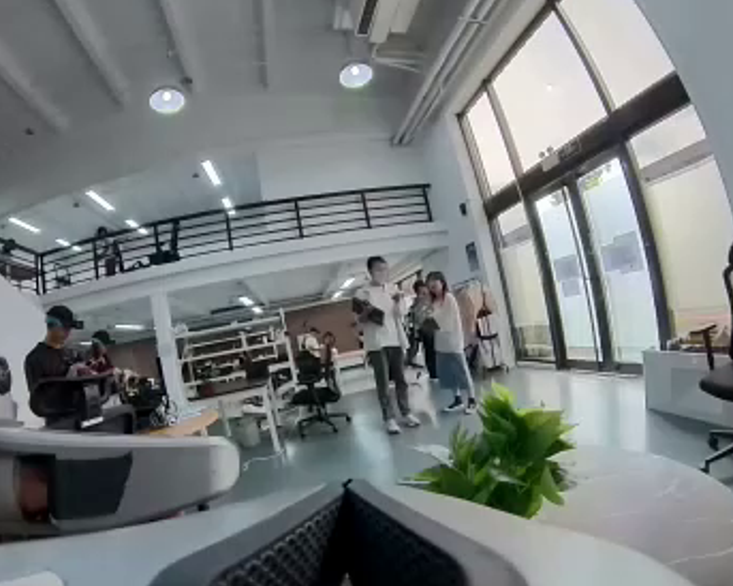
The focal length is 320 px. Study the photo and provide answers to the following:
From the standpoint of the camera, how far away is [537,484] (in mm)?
372

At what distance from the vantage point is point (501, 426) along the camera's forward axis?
42.5 centimetres

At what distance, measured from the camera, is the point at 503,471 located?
1.294 feet

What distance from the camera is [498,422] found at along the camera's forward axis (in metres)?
0.43

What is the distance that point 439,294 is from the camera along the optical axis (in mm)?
3472

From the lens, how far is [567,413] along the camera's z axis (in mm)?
2638

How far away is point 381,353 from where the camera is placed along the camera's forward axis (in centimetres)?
322.5
